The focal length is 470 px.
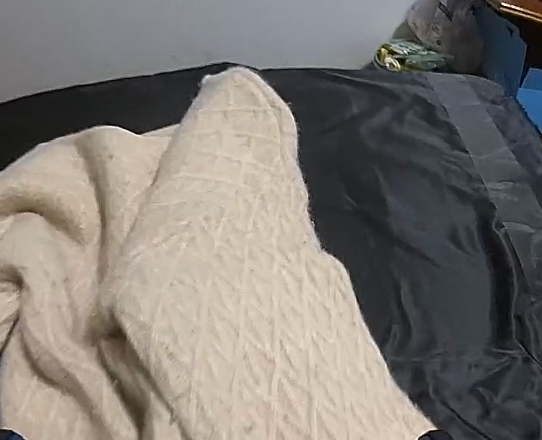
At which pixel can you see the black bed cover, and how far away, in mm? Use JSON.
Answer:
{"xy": [476, 235], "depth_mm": 305}

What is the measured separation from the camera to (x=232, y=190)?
266mm

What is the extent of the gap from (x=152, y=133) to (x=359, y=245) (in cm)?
19.9

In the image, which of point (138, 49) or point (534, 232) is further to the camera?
point (138, 49)

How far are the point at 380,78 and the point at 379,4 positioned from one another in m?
1.190

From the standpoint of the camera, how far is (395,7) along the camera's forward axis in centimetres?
145.7

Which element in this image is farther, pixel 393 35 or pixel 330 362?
pixel 393 35

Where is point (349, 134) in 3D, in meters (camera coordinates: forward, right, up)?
(0.381, 0.065, 0.072)

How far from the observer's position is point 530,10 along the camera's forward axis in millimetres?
1039

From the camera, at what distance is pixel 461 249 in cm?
29.6

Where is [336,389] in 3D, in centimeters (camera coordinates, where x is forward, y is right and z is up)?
(20.3, 3.1, -7.7)

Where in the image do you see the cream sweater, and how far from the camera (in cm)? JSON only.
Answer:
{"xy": [212, 370], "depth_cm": 19.2}

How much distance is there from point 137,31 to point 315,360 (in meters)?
1.437

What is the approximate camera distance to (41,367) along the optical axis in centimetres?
21.5

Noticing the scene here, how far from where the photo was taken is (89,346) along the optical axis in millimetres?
221

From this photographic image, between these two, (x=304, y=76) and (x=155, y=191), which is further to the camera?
(x=304, y=76)

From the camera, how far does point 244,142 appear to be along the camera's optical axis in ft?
0.965

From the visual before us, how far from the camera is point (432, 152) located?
0.367 m

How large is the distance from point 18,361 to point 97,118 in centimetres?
25.9
